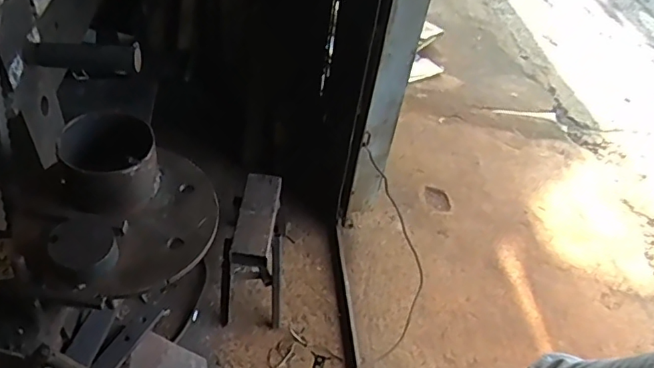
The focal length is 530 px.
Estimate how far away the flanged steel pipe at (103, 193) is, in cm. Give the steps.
Endpoints: (14, 213), (219, 213)
True span ≈ 24.7 cm
Apparent span = 219 - 14 = 205 px
Depth = focal length * true span / apparent span = 530 * 24.7 / 205 = 63.9 cm
